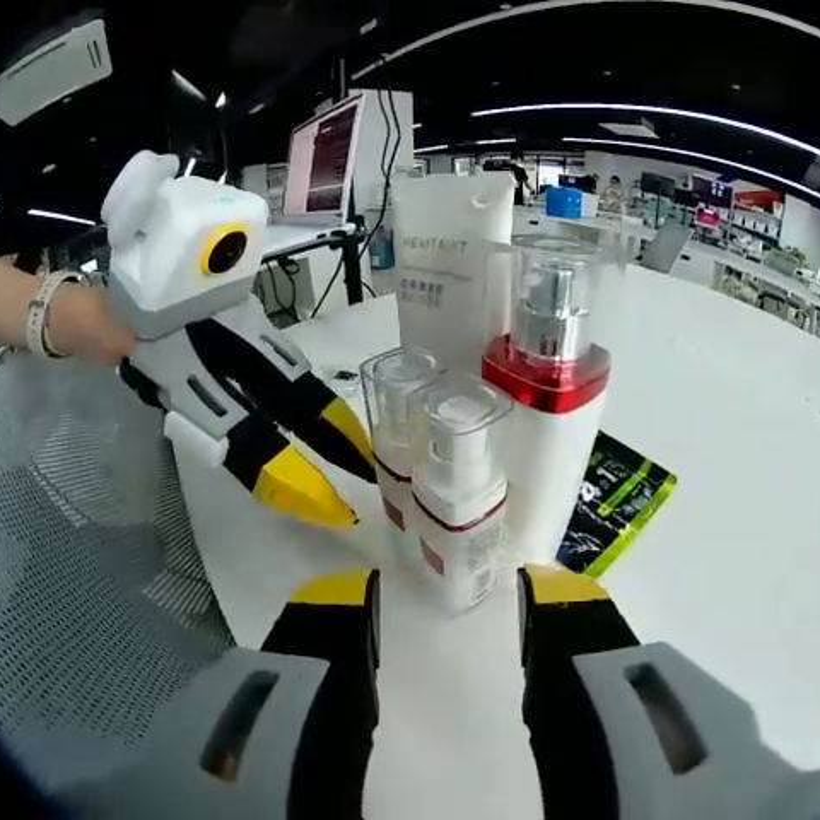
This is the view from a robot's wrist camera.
* **estimated depth of the small bottle located at 460,486:** 11.2 centimetres
* **gripper opening for the small bottle located at 460,486:** 3.3 centimetres
